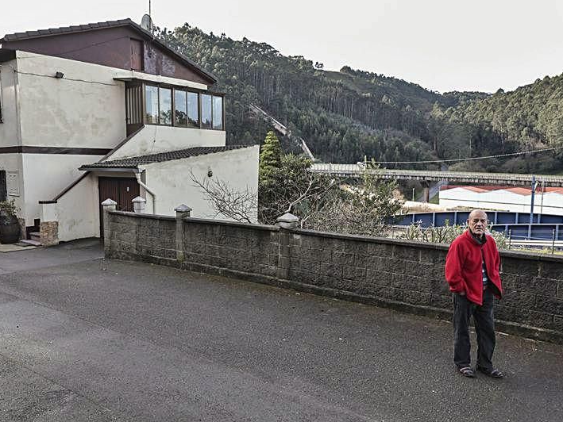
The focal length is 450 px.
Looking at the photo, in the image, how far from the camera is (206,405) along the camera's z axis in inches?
155

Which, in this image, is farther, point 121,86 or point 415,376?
point 121,86

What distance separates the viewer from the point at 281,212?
59.7 feet

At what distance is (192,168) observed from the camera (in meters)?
14.1

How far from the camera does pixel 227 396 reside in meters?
4.14

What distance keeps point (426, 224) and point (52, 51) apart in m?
35.7

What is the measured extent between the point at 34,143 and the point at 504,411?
44.1ft

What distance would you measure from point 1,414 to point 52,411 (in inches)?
17.1

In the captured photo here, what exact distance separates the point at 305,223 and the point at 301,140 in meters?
66.2

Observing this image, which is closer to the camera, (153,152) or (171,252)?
(171,252)

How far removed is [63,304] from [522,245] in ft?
91.0

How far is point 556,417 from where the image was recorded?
3.85 m

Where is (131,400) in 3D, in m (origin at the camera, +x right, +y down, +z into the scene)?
(-1.37, 1.73, 4.00)

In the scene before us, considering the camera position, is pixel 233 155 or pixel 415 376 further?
pixel 233 155

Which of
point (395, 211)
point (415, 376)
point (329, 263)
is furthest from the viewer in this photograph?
point (395, 211)

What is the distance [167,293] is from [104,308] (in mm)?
1116

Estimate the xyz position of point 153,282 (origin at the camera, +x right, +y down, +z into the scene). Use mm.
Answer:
(-2442, 1373, 8404)

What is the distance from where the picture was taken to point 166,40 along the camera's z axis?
72.7 metres

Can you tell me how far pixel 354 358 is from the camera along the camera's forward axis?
503 cm

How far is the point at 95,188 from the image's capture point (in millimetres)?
14194

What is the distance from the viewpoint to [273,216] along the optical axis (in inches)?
816

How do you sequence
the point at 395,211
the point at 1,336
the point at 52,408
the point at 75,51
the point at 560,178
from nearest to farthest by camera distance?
the point at 52,408 → the point at 1,336 → the point at 75,51 → the point at 395,211 → the point at 560,178

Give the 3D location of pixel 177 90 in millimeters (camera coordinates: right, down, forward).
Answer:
(-3662, -4221, 15647)
